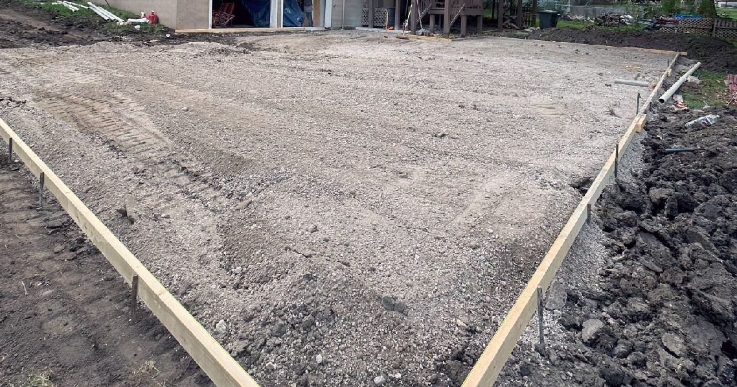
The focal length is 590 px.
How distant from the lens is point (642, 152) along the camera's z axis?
27.1ft

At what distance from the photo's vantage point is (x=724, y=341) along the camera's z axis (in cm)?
423

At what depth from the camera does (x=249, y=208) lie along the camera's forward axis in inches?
226

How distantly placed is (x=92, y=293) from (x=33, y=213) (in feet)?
6.34

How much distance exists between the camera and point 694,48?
18.3 metres

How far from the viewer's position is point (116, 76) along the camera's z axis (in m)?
11.1

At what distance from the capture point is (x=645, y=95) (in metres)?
11.3

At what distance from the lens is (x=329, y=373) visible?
12.0 ft

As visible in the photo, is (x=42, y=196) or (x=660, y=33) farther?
(x=660, y=33)

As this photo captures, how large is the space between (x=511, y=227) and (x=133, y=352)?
3325mm

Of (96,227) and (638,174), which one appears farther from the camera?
(638,174)

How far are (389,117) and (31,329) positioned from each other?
5845mm

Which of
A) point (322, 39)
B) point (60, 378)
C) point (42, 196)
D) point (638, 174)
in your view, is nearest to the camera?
point (60, 378)

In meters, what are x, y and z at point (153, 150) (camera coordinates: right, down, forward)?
(-2.72, -0.54, 7.39)

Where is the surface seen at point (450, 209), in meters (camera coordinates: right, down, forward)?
(0.79, 0.16, 5.69)

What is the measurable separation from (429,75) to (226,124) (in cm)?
558

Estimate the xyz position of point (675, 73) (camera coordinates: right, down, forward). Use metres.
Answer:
(7.55, -2.95, 14.51)

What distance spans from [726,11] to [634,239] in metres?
40.0

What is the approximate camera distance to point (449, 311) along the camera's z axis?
13.9 ft

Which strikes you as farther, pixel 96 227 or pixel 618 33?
pixel 618 33

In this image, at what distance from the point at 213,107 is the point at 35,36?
967cm

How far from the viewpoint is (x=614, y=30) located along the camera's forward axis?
22734 mm

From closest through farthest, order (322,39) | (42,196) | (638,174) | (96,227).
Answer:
(96,227), (42,196), (638,174), (322,39)
